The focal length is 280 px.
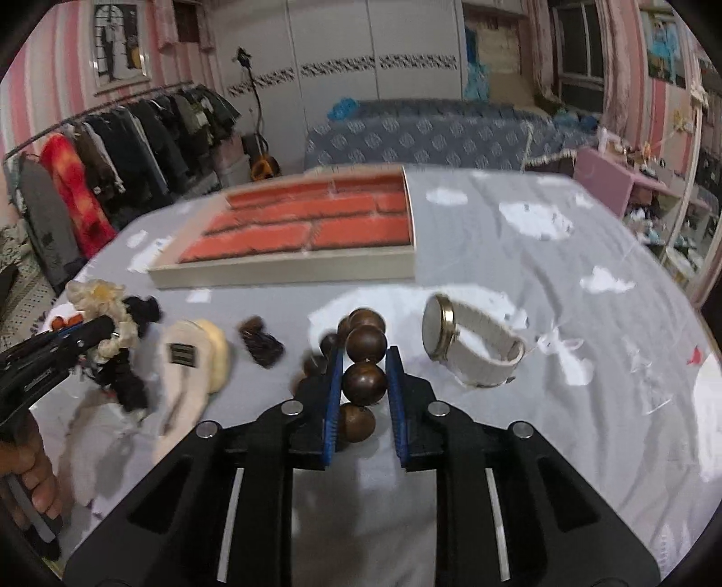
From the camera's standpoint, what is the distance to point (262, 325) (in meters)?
0.213

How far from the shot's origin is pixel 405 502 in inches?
4.58

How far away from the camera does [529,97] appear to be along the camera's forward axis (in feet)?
7.772

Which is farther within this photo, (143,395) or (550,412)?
(143,395)

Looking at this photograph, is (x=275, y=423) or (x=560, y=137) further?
(x=560, y=137)

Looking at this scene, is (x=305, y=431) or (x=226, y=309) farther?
(x=226, y=309)

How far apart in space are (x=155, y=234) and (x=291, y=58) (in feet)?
10.760

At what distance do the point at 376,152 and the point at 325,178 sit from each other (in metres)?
1.086

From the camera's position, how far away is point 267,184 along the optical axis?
0.448 meters

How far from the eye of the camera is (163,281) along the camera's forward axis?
11.47 inches

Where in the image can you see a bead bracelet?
(363, 361)

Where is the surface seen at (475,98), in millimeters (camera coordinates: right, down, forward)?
(1390, -2272, 2581)

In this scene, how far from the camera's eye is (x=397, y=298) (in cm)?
24.0

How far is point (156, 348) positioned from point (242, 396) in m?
0.130

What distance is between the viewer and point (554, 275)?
0.748 feet

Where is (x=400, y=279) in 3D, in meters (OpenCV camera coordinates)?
(0.038, -0.007, 0.257)

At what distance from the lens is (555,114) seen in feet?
6.561

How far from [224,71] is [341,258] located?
151.62 inches
